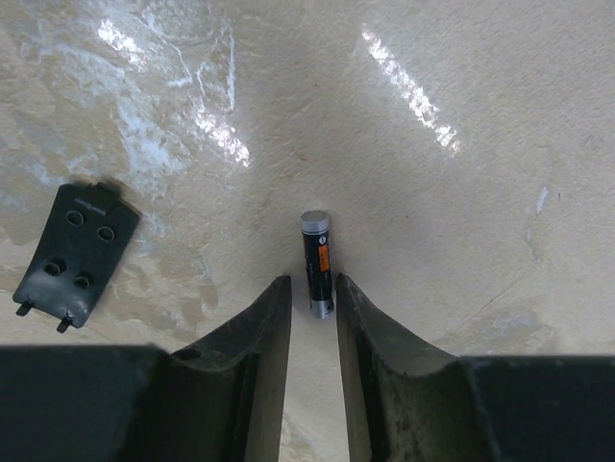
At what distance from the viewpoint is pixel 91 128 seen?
0.396 feet

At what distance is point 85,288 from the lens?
0.14 m

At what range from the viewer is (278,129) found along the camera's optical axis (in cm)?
12.2

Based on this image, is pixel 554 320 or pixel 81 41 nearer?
pixel 81 41

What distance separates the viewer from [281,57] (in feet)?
0.37

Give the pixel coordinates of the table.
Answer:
[461,145]

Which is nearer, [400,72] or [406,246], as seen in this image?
[400,72]

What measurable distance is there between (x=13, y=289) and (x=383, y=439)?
16.1cm

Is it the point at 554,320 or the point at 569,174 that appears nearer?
the point at 569,174

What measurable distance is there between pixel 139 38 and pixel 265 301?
0.278 feet

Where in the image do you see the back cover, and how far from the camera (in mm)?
[77,252], 140 mm

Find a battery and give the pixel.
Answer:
[317,262]

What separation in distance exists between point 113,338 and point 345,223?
114 mm

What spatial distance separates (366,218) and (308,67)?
0.05 meters

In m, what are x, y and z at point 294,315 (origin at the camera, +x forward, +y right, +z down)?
(0.159, -0.009, 0.033)

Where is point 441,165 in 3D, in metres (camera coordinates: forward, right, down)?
(0.128, 0.043, -0.024)

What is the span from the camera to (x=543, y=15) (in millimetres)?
107

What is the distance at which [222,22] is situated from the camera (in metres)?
0.11

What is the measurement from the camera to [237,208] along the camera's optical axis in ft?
0.44

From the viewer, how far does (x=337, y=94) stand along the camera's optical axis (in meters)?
0.12
